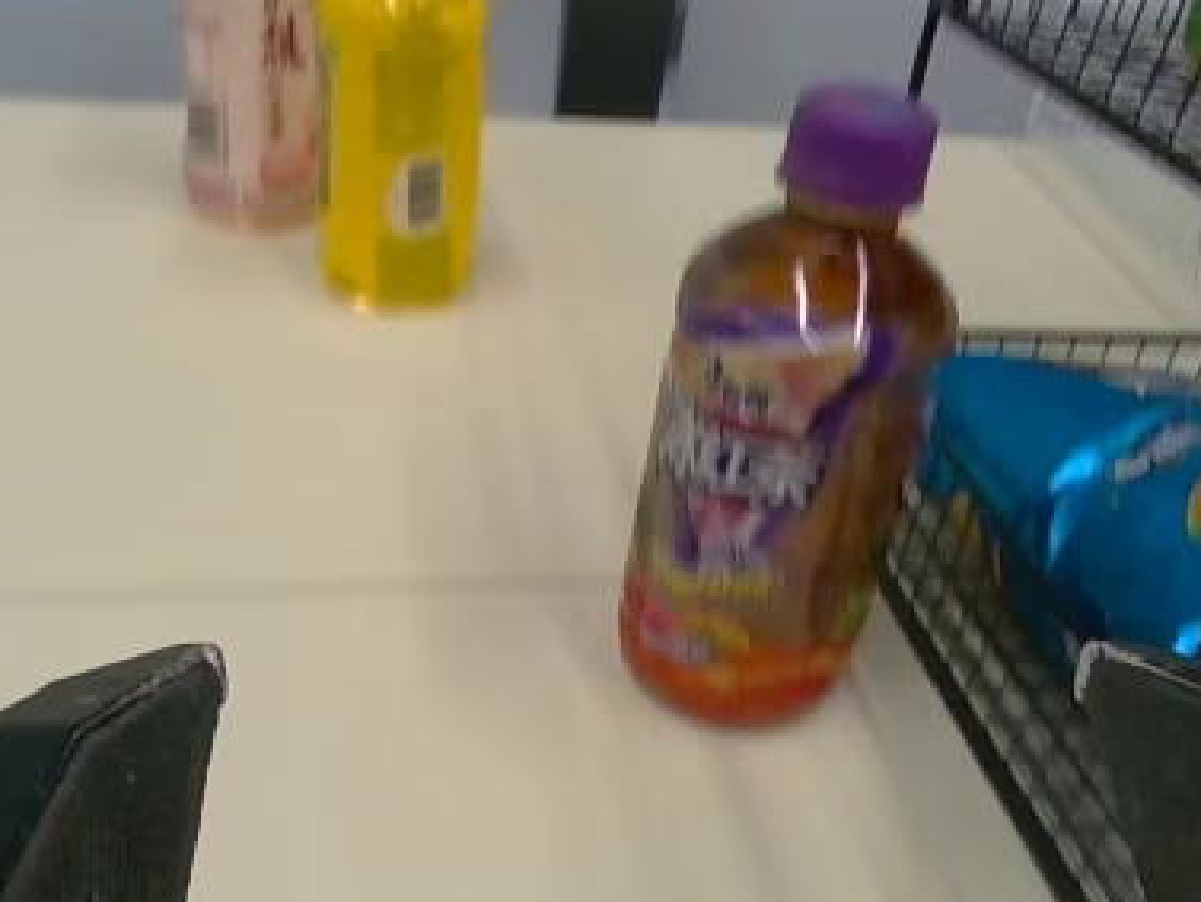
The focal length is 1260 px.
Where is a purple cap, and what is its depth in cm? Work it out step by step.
Pixel: (858, 145)
Endpoints: (792, 130), (928, 161)
Size in the image = √((928 - 792)² + (161 - 130)²) = 139 px
True size ≈ 2.8 cm
Distance = focal length × true size / size in the image = 1260 × 2.8 / 139 = 25.4 cm
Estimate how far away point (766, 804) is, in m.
0.306
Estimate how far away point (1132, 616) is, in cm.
27.1
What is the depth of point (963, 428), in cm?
34.8
